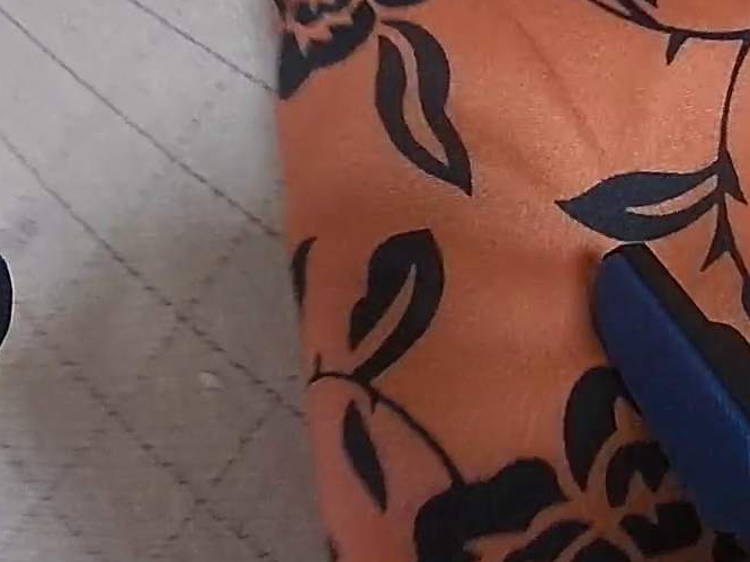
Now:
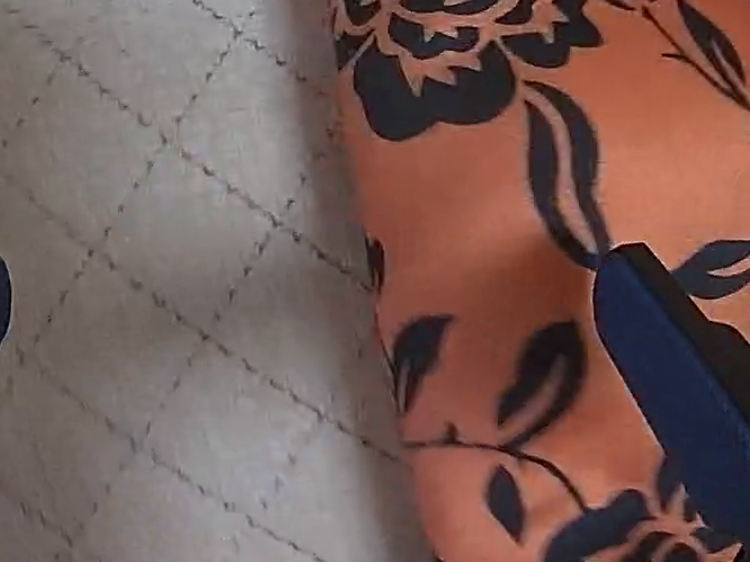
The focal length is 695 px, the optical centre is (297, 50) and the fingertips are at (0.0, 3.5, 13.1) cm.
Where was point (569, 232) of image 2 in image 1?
[416, 142]
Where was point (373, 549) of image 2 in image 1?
[313, 544]
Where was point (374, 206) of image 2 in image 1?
[284, 164]
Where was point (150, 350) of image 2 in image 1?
[135, 337]
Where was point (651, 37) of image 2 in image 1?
out of view
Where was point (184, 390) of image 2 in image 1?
[158, 372]
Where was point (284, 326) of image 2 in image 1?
[251, 311]
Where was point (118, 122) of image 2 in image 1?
[138, 146]
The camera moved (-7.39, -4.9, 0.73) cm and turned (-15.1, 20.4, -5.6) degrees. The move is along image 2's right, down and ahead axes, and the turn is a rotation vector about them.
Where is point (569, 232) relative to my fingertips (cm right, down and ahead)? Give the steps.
In image 1: (416, 142)
Lens distortion: noticeable, but triangulation still works here
With the camera's turn undone = (416, 142) rotated by (15.1, -20.4, 5.6) degrees = (164, -45)
Disparity in x = 164 - 569 = -405 px
Pixels from centre = 164 - 297 = -133 px
Depth = (focal length · move right - pixels from centre · move ahead) / disparity = (695 · (-7.39) - (-133) · 0.73) / (-405) = (-5136.05 - (-97.09)) / (-405) = -5038.96 / (-405) = 12.4 cm
Right of the camera ≈ 5.3 cm
Down from the camera ≈ 3.5 cm
From the fingertips = (right, down, depth) - fingertips = (5.3, 3.5, 12.4) - (0.0, 3.5, 13.1) = (5.3, 0.0, -0.7) cm
Between the fingers? no
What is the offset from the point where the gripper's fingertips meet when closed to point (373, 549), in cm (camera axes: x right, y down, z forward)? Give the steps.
In image 1: (313, 544)
Lens distortion: noticeable, but triangulation still works here
With the camera's turn undone = (313, 544) rotated by (15.1, -20.4, 5.6) degrees = (33, 315)
Disparity in x = 33 - 373 = -340 px
Pixels from centre = 33 - 297 = -264 px
Depth = (focal length · move right - pixels from centre · move ahead) / disparity = (695 · (-7.39) - (-264) · 0.73) / (-340) = (-5136.05 - (-192.72)) / (-340) = -4943.33 / (-340) = 14.5 cm
Right of the camera ≈ 2.0 cm
Down from the camera ≈ 12.9 cm
From the fingertips = (right, down, depth) - fingertips = (2.0, 12.9, 14.5) - (0.0, 3.5, 13.1) = (2.0, 9.4, 1.4) cm
Between the fingers? no
